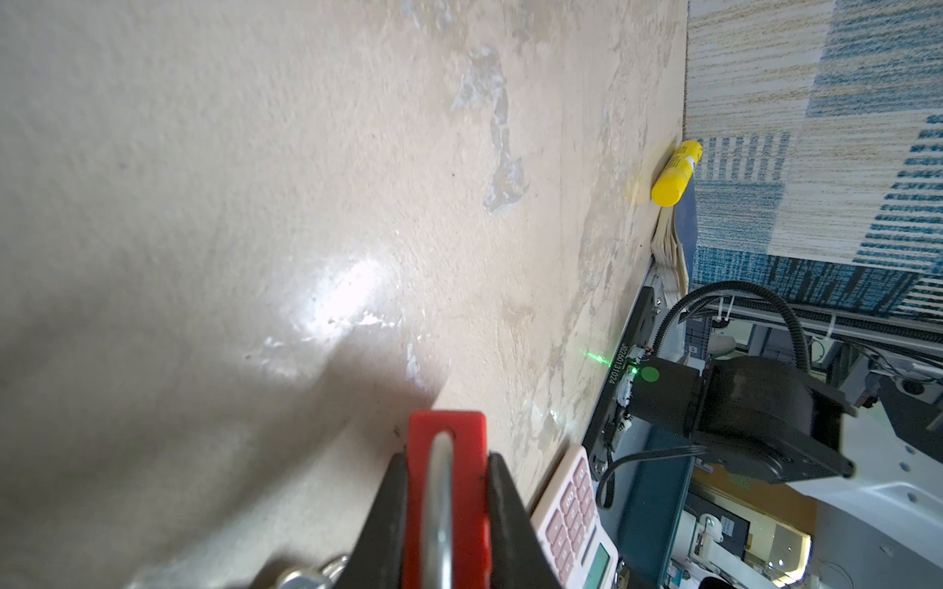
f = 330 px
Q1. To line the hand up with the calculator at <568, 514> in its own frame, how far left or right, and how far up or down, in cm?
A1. 8.8 right and 16.6 down

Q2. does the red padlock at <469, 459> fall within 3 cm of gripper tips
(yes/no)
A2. Yes.

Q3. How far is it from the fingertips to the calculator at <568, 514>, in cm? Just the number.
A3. 20.6

